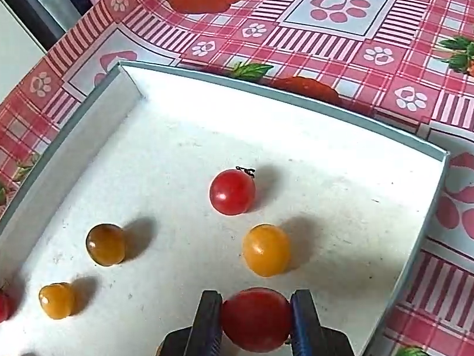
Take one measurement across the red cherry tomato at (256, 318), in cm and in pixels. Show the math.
True size ≈ 2.2 cm
Opposite edges: (256, 287), (256, 352)
Size in the image = 352 − 287 = 65 px
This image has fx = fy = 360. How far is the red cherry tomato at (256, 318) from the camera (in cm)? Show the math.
Depth = focal length × true size / size in the image = 360 × 2.2 / 65 = 12.2 cm
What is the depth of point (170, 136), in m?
0.213
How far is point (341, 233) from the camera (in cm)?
15.7
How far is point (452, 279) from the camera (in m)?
0.138
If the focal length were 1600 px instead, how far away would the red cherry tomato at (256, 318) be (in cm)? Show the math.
Depth = focal length × true size / size in the image = 1600 × 2.2 / 65 = 54.2 cm
